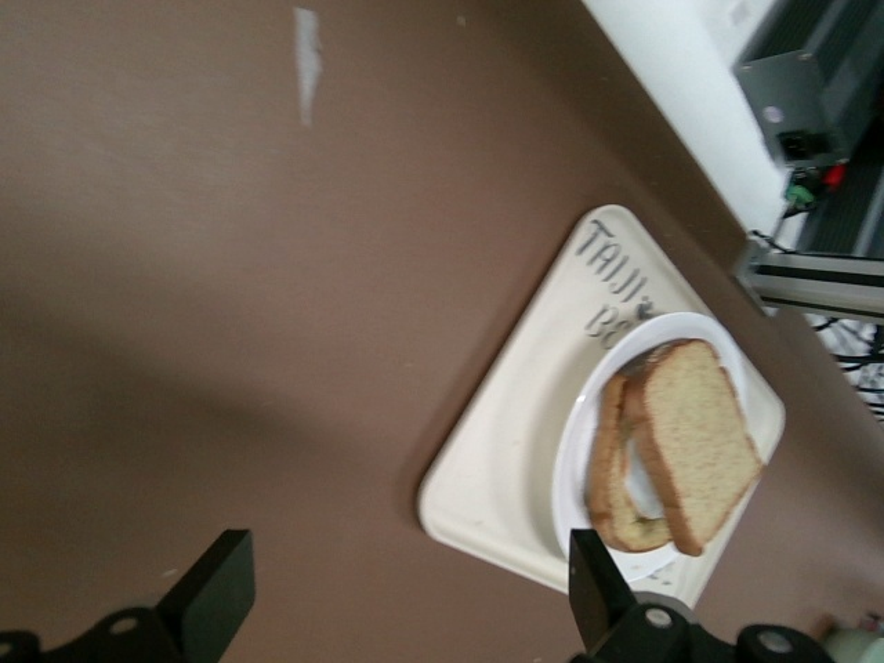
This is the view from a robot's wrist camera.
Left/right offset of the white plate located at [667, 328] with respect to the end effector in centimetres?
17.6 cm right
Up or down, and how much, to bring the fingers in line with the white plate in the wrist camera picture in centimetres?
4.9 cm up
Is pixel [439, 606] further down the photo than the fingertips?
yes
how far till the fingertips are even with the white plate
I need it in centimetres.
24.1 cm
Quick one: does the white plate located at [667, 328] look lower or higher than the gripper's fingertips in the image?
higher
